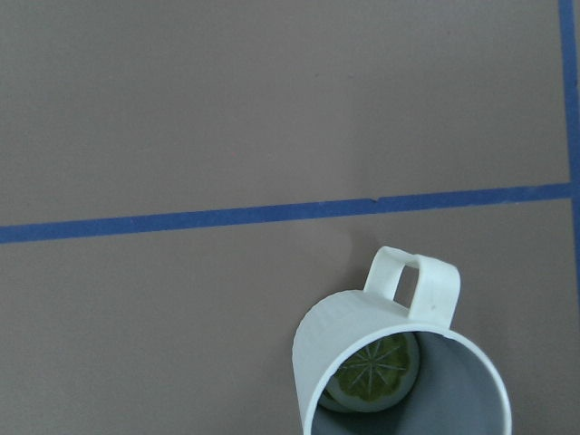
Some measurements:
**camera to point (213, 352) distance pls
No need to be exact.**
24 centimetres

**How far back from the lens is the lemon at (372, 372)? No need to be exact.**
22 centimetres

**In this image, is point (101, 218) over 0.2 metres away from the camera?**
yep

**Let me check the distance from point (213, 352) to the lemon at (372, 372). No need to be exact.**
9 centimetres

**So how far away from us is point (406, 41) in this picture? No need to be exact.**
25 centimetres

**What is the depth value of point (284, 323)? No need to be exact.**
25 centimetres

